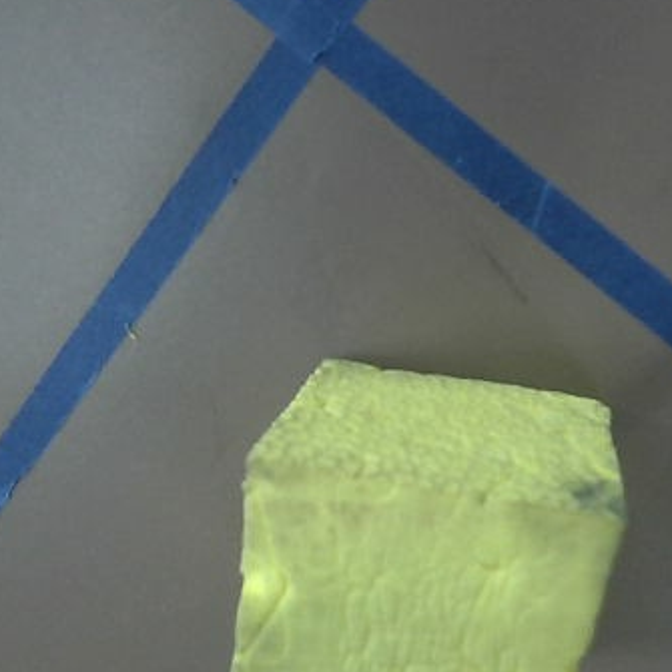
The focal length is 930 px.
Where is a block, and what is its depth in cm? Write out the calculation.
Position in the image: (422, 618)
Edges: (240, 568), (595, 627)
Size in pixels = sqrt((595 - 240)**2 + (627 - 568)**2) = 360 px
True size ~ 5.5 cm
Distance from the camera = focal length * true size / size in pixels = 930 * 5.5 / 360 = 14.2 cm
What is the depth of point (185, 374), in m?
0.20
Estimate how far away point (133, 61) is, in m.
0.19
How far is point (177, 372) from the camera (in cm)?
20.2
